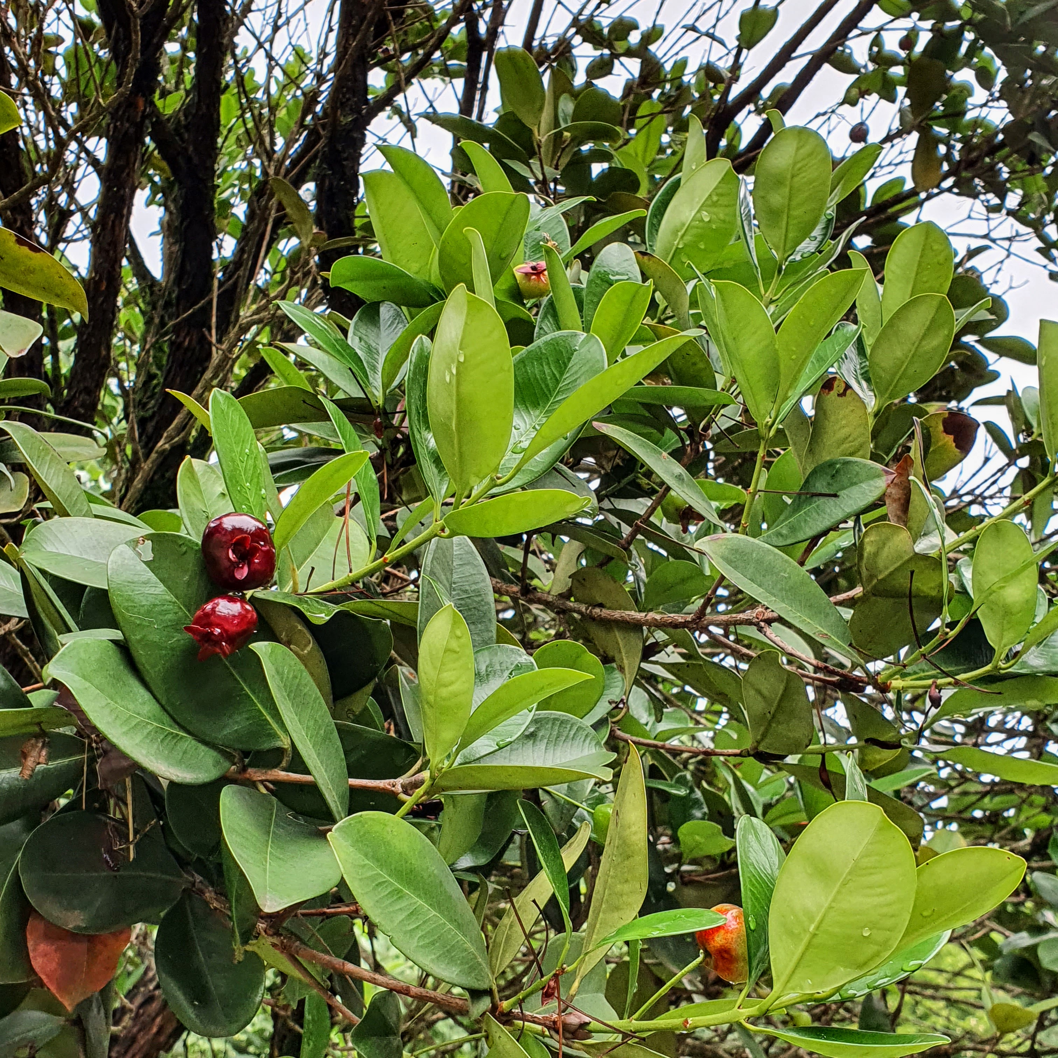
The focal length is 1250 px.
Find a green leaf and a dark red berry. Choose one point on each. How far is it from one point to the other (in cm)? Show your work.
Green leaf: pixel (619, 866), depth: about 41.9 cm
Dark red berry: pixel (238, 552), depth: about 39.7 cm
Offset in the image plane: about 16.2 cm
Depth offset = 41.9 - 39.7 = 2.2 cm
Straight-line distance = sqrt(offset in the image plane^2 + depth offset^2) = sqrt(16.2^2 + 2.2^2) = 16.3 cm
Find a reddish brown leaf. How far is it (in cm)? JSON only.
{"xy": [73, 959], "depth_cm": 43.4}
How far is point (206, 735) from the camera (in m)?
0.39
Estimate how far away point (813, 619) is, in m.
0.45
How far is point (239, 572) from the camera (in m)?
0.40
